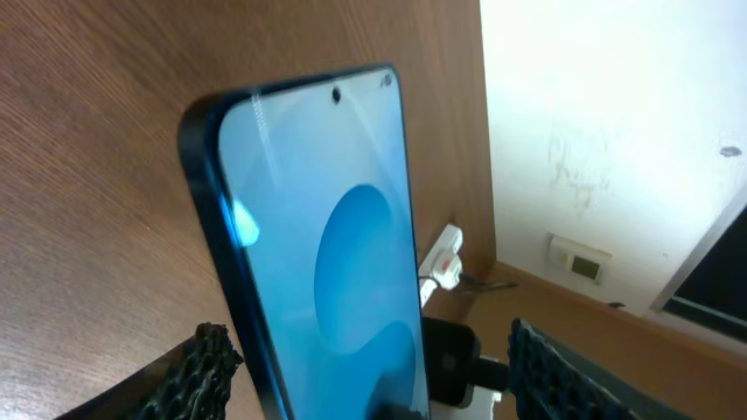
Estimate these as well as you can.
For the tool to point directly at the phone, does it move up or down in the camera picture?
Up

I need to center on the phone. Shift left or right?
Left

